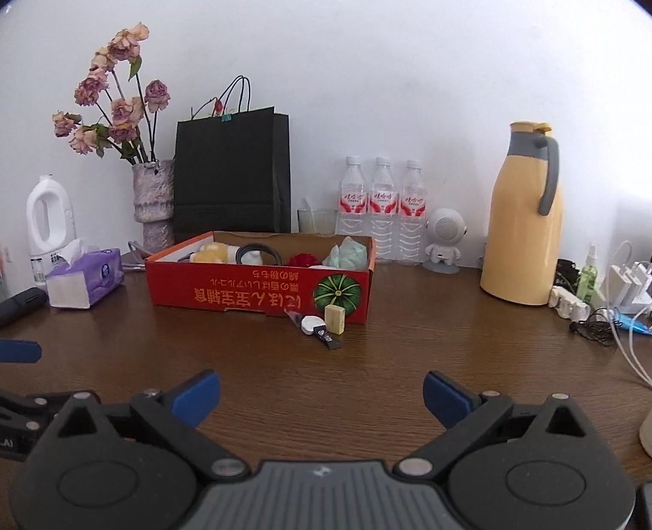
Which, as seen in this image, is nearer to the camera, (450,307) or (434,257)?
(450,307)

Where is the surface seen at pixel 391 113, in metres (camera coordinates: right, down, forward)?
(0.142, -0.336, 0.639)

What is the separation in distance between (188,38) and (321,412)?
93.8cm

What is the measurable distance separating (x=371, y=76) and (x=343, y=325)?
1.847 ft

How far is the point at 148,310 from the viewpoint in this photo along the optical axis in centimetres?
42.1

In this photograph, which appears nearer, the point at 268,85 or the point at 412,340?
the point at 412,340

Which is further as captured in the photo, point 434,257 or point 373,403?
point 434,257

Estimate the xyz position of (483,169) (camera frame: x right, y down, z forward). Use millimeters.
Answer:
(349, -222, 631)

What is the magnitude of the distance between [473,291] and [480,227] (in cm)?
21.4

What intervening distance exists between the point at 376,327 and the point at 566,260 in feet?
1.760

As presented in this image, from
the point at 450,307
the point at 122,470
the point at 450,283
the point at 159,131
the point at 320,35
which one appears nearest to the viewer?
the point at 122,470

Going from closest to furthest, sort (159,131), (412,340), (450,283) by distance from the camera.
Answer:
(412,340) < (450,283) < (159,131)

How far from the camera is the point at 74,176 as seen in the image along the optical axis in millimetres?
831

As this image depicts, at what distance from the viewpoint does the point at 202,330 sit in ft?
1.215

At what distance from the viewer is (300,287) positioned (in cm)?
39.3

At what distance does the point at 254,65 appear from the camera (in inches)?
25.87

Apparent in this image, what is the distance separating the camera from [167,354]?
311mm

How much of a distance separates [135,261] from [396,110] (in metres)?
0.692

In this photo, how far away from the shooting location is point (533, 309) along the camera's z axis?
449mm

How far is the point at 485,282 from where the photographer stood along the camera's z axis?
20.62 inches

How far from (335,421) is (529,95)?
0.776 meters

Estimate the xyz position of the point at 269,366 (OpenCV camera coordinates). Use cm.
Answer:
(-5.7, 10.1, 30.4)

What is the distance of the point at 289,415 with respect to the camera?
0.237 meters
